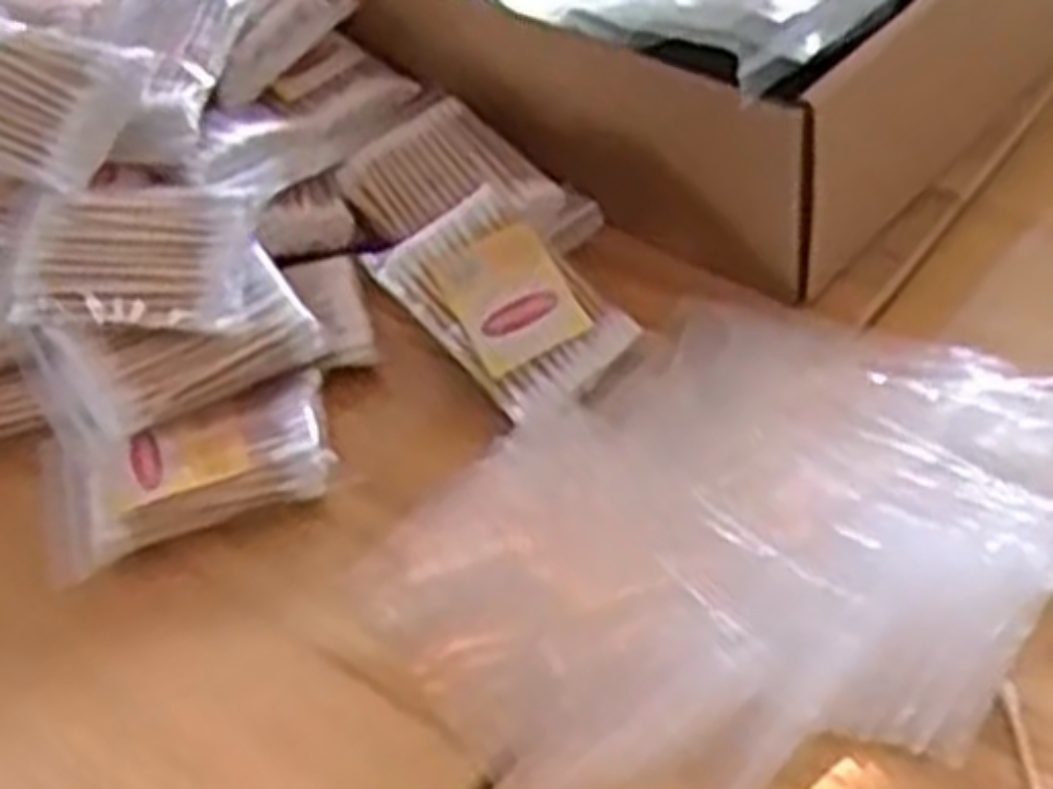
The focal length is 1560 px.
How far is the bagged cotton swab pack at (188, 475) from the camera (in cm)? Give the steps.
Endpoints: (47, 514), (329, 438)
Physical size ≈ 9.2 cm
Size in the image = √((329 - 47)² + (514 - 438)²) = 292 px
Distance = focal length × physical size / size in the image = 1560 × 9.2 / 292 = 49.2 cm
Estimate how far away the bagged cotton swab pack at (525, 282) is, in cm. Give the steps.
Endpoints: (427, 224), (589, 391)
Physical size ≈ 7.6 cm
Size in the image = √((589 - 427)² + (391 - 224)²) = 233 px
Distance = focal length × physical size / size in the image = 1560 × 7.6 / 233 = 50.9 cm
